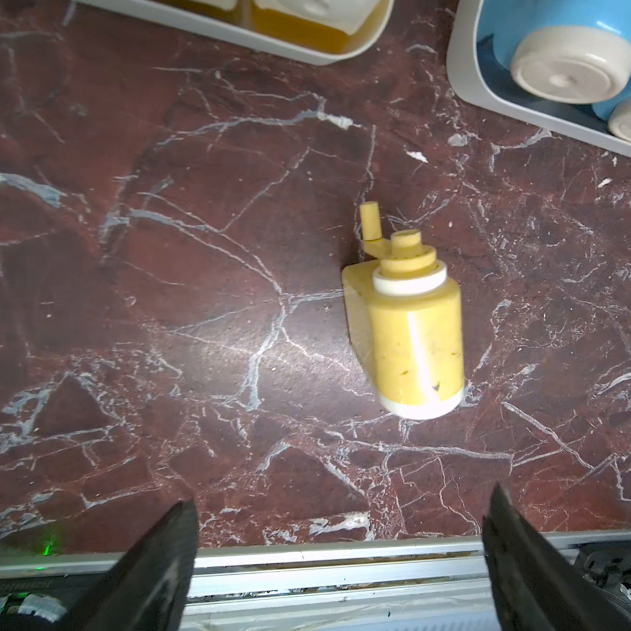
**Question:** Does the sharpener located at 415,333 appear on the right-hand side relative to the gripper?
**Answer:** Yes.

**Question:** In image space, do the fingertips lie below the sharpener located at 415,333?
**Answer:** Yes.

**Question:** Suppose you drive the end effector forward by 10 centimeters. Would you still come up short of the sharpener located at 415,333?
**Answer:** No.

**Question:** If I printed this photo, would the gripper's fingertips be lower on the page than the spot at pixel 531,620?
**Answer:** No.

